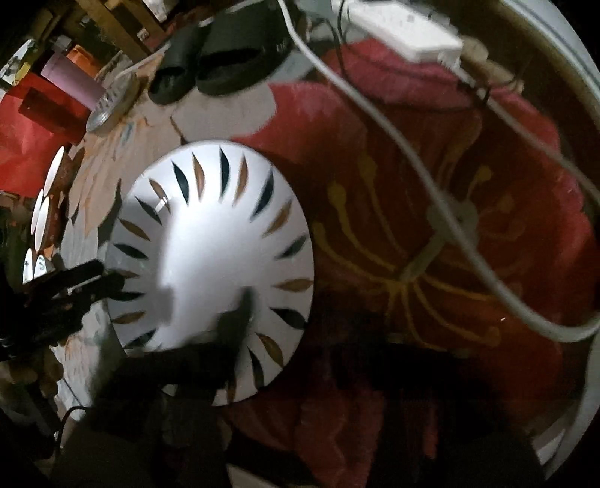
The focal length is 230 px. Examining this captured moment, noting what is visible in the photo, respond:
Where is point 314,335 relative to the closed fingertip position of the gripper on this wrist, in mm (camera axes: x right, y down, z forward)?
(11, 29, 16)

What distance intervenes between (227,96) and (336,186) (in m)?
0.166

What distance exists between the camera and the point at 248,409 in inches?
5.65

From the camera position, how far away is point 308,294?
12.2 cm

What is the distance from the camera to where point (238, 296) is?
0.520ft

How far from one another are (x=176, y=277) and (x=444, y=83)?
31.7 cm

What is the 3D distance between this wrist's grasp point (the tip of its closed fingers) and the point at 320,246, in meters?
0.044

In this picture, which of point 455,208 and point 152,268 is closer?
point 455,208

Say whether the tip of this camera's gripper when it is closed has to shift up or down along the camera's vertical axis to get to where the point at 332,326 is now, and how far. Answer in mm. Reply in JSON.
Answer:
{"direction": "down", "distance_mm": 21}

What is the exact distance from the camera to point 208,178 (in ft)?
0.567

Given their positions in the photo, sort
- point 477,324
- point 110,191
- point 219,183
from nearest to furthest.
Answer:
point 477,324, point 219,183, point 110,191

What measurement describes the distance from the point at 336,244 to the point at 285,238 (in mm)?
35

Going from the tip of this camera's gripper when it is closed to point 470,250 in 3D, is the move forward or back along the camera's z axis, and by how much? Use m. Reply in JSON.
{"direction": "back", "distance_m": 0.036}

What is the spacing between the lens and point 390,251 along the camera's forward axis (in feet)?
0.473

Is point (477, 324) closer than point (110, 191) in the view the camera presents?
Yes

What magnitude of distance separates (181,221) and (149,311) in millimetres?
87

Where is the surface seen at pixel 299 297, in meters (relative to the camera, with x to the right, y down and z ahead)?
(0.002, 0.033, 0.128)

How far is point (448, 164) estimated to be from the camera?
14.6 cm

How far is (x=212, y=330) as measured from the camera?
0.158 m

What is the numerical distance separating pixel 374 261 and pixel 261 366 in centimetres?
9.9

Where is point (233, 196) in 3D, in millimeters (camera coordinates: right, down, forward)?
(-47, -32, 168)

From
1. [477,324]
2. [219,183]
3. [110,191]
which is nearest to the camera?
[477,324]

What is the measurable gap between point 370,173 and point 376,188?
13 mm

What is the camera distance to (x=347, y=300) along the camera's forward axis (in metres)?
0.145

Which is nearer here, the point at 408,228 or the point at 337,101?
the point at 408,228

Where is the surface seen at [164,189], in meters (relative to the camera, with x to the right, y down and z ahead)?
(-0.117, -0.044, 0.178)

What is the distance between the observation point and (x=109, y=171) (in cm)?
24.6
